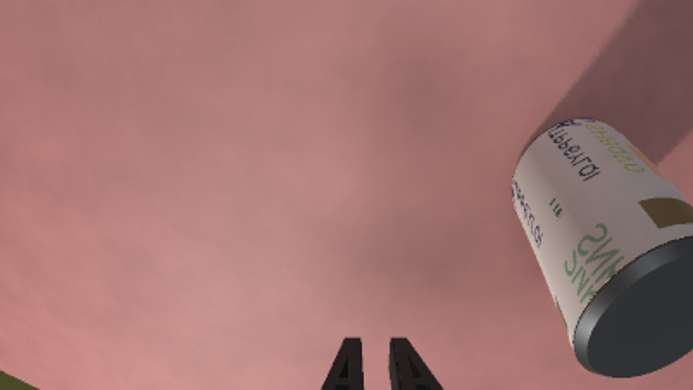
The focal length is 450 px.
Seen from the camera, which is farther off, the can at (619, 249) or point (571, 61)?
point (571, 61)
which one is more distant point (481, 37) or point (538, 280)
point (538, 280)
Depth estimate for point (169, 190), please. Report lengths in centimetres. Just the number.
24.6
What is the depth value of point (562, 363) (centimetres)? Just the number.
30.9
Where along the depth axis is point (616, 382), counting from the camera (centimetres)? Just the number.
32.4
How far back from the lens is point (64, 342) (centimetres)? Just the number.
33.8
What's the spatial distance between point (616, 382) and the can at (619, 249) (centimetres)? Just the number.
28.5
